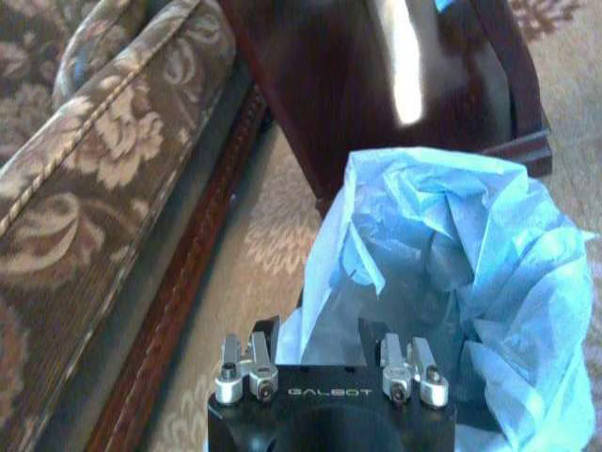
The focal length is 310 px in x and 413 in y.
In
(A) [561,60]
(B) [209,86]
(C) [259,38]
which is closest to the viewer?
(C) [259,38]

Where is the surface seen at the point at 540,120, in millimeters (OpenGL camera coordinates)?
(408, 143, -530)

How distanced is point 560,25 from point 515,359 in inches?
32.64

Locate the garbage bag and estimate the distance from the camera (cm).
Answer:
(451, 264), 28.7 cm

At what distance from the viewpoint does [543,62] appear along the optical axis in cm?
68.6

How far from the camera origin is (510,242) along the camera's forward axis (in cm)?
22.6

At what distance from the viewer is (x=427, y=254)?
314 millimetres

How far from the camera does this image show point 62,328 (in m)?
0.472

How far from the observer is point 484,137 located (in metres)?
0.558

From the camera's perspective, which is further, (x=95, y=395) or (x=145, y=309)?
(x=145, y=309)

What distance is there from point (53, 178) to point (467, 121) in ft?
2.369

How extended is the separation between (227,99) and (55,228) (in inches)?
25.56

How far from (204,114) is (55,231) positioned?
0.411 metres

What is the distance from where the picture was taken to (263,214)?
0.972 meters

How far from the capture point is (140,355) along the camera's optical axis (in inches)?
25.45

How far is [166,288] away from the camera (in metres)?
0.724

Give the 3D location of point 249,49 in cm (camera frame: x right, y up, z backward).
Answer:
(-10.1, 24.5, -55.3)

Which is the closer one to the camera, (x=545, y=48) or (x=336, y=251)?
(x=336, y=251)
